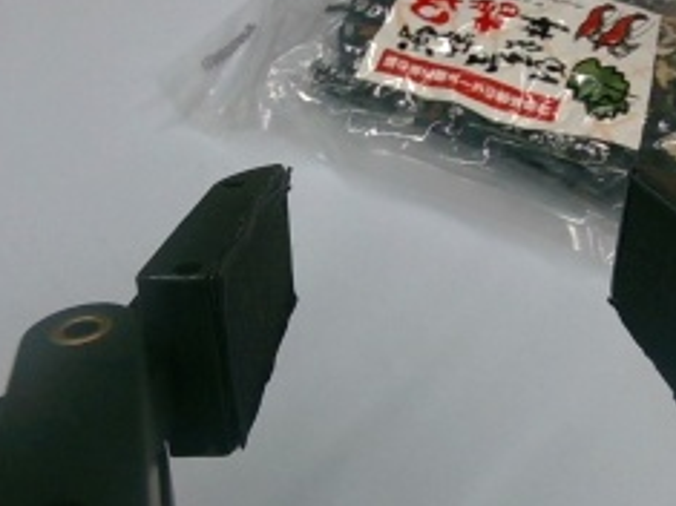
Need to know the nearer one: the surface at <153, 263> or the surface at <309, 41>.
Answer:
The surface at <153, 263>.
Any bag in view?
Answer:
Yes.
The surface at <122, 159> from the surface at <657, 79>, distance?
Answer:
23 cm.
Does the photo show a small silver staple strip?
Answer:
No.
